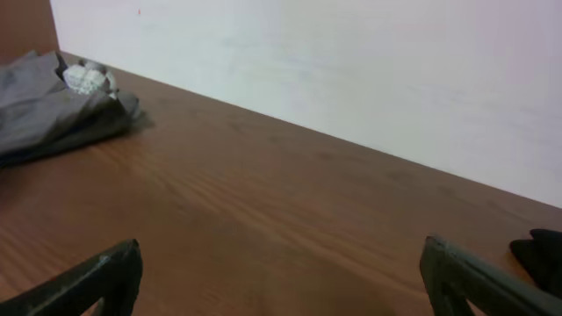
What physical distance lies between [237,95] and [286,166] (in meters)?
0.281

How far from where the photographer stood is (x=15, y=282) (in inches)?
9.80

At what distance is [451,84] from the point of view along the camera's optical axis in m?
0.497

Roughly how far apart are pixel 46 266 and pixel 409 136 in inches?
22.84

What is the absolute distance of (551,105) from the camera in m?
0.453

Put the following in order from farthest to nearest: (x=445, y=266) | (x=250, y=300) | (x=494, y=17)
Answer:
(x=494, y=17)
(x=250, y=300)
(x=445, y=266)

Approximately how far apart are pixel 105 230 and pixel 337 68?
474 mm

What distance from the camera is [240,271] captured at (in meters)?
0.293

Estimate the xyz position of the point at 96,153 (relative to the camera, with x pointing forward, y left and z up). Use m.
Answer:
(0.438, 0.282, 0.006)

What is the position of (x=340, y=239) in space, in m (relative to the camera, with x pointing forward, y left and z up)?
(0.358, -0.078, -0.104)

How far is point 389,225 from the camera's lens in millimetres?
395

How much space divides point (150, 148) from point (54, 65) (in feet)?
0.783

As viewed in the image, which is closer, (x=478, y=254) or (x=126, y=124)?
(x=478, y=254)

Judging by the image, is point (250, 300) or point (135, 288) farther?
point (250, 300)

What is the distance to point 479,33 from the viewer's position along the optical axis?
455 mm

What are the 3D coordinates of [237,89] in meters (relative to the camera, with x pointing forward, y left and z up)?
(0.681, 0.098, 0.162)

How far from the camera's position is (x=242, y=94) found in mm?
680

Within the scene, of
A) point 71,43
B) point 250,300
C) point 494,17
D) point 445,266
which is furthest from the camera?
point 71,43

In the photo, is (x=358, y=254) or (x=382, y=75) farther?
(x=382, y=75)

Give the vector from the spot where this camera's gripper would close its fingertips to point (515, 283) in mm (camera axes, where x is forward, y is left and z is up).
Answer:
(-31, -53, 6)

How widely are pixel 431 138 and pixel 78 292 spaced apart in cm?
59.2

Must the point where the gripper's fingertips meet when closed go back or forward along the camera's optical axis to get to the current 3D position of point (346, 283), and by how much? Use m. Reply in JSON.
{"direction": "forward", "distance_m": 0.206}

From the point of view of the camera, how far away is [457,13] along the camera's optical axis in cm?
45.5

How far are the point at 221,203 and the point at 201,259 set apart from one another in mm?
95

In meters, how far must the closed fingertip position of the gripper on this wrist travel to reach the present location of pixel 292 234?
0.265

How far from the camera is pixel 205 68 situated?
0.696 meters

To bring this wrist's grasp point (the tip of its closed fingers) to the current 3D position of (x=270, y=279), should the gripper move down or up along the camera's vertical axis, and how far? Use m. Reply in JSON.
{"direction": "down", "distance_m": 0.091}
